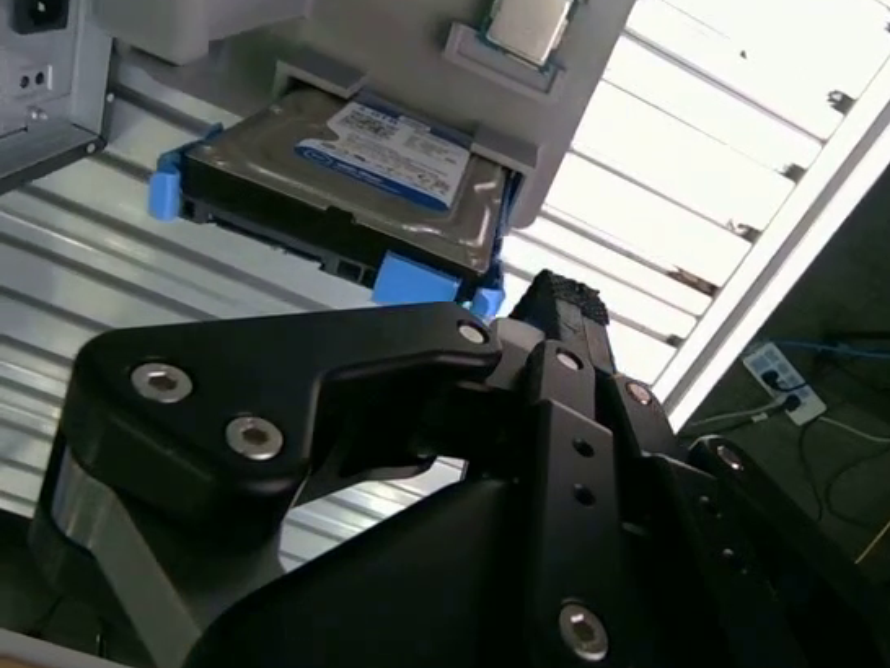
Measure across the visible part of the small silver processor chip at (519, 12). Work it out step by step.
Real span ~ 3.3 cm
Edge pixels: (496, 1), (560, 33)
Span in pixels = sqrt((560 - 496)**2 + (33 - 1)**2) = 72 px
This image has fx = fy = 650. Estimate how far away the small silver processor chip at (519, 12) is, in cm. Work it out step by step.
Depth = focal length * real span / span in pixels = 650 * 3.3 / 72 = 29.8 cm
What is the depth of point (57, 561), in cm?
7.9
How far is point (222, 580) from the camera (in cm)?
6.7
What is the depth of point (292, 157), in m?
0.23
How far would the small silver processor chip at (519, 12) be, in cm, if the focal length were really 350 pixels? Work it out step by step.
Depth = focal length * real span / span in pixels = 350 * 3.3 / 72 = 16.0 cm
